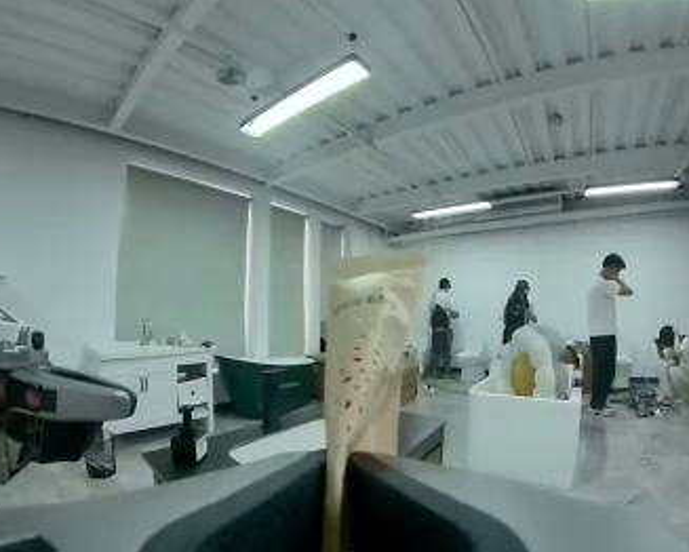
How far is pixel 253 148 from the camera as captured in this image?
3476 mm

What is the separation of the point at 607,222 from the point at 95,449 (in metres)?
6.568

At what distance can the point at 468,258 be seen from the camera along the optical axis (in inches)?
212.42

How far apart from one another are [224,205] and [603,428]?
4872 millimetres

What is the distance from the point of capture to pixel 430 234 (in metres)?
5.566

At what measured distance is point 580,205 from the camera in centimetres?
428.6

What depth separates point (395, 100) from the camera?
262.2 cm

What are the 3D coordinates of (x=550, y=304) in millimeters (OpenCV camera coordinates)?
(3305, 433, 4557)

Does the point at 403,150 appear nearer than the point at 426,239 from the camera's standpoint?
Yes

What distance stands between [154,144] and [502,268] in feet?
17.176

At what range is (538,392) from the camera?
2.066 m

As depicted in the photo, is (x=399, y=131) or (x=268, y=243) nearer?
(x=399, y=131)

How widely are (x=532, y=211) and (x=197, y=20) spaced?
4.986m

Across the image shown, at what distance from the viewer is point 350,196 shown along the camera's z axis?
16.915 ft

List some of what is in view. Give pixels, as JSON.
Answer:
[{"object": "packet", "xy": [367, 363]}]

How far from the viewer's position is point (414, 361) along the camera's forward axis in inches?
156.83

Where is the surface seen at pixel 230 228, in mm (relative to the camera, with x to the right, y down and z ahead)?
(-1414, -598, 3791)

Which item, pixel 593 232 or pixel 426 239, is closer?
pixel 593 232
